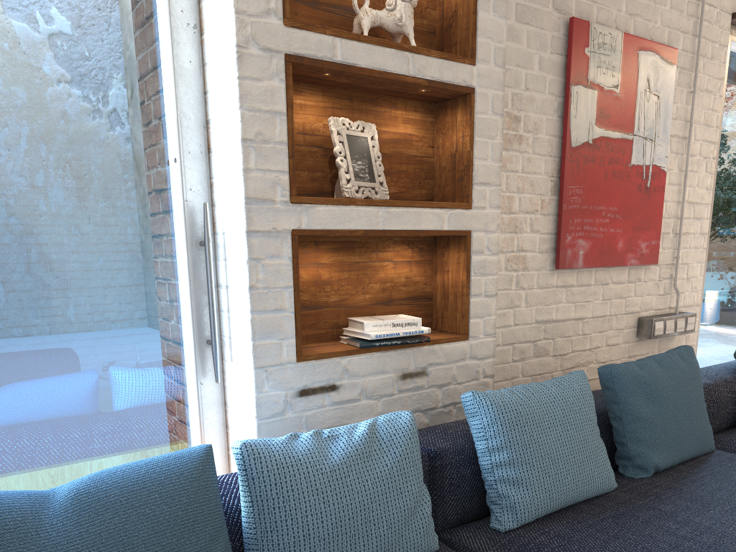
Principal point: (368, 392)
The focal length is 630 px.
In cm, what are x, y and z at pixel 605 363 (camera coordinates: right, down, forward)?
(113, -14, 298)

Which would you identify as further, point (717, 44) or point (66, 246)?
point (717, 44)

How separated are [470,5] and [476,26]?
64mm

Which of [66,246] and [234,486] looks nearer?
[234,486]

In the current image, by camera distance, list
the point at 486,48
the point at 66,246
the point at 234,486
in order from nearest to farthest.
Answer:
1. the point at 234,486
2. the point at 66,246
3. the point at 486,48

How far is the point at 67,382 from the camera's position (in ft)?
5.62

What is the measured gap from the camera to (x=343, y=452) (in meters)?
1.52

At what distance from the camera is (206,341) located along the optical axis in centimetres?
186

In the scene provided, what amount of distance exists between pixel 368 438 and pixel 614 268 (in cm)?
187

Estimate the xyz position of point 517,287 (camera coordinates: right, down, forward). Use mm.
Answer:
(603, -428, 2535)

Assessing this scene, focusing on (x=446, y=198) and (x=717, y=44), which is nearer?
(x=446, y=198)

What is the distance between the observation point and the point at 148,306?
1803 mm

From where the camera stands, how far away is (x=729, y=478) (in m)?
2.14

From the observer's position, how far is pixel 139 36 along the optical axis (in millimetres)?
1664

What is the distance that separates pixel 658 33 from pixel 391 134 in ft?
5.17

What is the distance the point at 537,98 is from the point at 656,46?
769 mm

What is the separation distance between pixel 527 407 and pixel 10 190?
1492 mm

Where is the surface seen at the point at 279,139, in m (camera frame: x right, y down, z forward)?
(-0.23, -0.67, 1.65)

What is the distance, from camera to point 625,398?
215 cm

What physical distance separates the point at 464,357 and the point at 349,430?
2.45 ft

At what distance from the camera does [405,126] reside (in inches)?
82.1

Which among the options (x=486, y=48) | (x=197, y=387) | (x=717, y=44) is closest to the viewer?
(x=197, y=387)

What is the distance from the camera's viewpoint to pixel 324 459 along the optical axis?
58.4 inches
